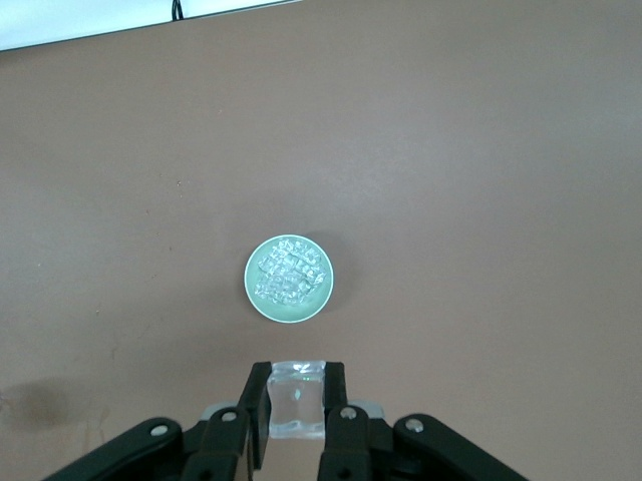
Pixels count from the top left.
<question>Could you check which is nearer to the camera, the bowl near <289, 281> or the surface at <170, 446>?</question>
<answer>the surface at <170, 446></answer>
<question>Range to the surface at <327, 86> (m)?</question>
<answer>0.622 metres</answer>
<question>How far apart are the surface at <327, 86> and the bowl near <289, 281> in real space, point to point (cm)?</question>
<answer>31.7 centimetres</answer>
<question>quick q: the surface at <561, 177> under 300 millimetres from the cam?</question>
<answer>no</answer>
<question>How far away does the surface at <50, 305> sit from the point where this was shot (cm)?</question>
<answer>62.6 centimetres</answer>
